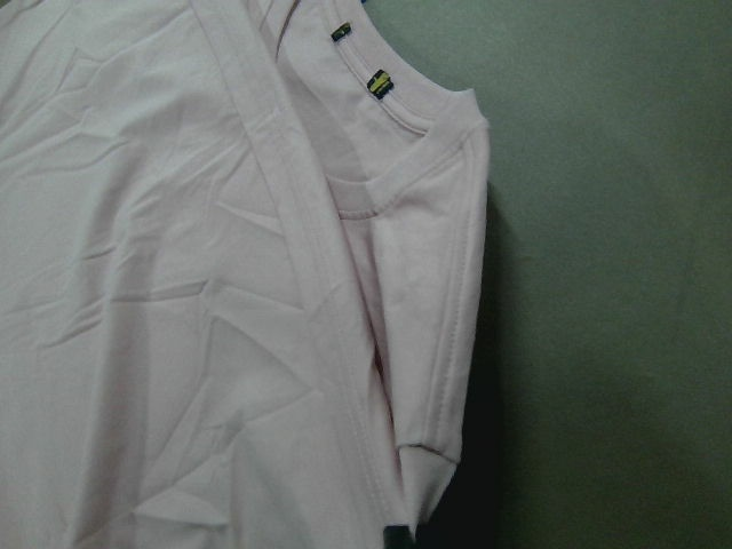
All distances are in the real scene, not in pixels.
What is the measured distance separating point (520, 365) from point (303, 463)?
0.336ft

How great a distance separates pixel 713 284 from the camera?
21.7 centimetres

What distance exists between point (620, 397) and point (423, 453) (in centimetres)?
9.6

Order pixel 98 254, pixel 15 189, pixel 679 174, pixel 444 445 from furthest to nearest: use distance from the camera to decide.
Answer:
pixel 15 189, pixel 98 254, pixel 679 174, pixel 444 445

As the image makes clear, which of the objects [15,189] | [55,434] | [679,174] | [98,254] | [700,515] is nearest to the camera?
[700,515]

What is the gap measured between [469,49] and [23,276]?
0.981ft

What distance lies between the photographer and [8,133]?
0.368 meters

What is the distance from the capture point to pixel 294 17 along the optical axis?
30.9 centimetres

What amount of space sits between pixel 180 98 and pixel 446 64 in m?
0.161

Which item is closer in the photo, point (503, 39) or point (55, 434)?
point (503, 39)

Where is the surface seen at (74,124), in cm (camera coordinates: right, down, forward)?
(-19.3, -9.8, 34.8)

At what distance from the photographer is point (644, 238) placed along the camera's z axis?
22.9 centimetres

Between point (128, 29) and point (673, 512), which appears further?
point (128, 29)

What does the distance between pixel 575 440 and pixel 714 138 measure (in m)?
0.144

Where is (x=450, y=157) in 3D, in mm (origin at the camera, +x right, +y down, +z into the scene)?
(38, -53, 240)

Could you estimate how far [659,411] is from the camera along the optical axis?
0.698ft

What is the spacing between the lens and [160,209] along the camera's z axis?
0.304m

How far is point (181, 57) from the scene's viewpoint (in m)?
0.331

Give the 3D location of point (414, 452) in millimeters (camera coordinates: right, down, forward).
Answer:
(16, 60, 177)

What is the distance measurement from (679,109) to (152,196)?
0.908 feet

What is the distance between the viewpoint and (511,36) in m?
0.269

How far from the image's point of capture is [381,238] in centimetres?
24.3
